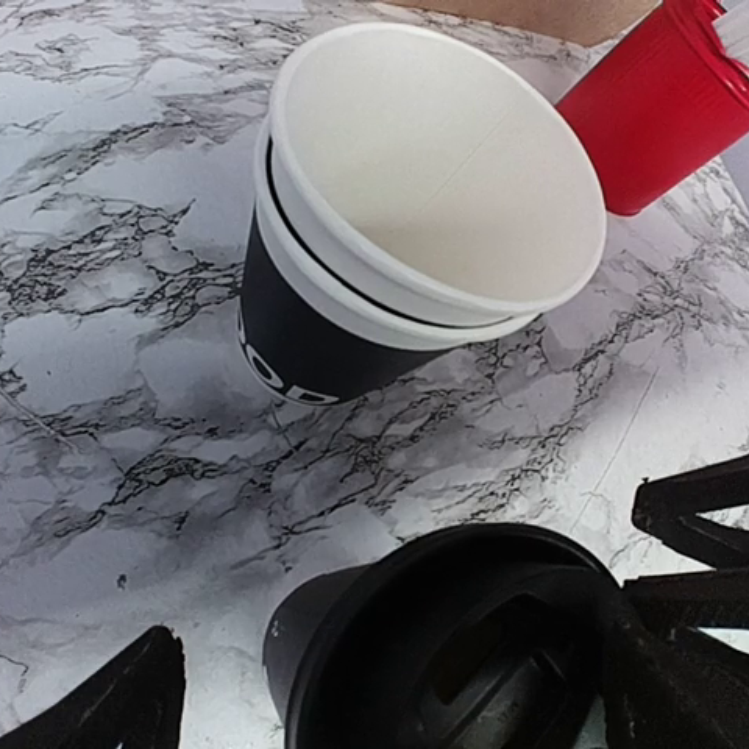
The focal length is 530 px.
Relative to the jaws and in their own frame, the red cup is 17 cm to the right, 14 cm up and 25 cm forward.
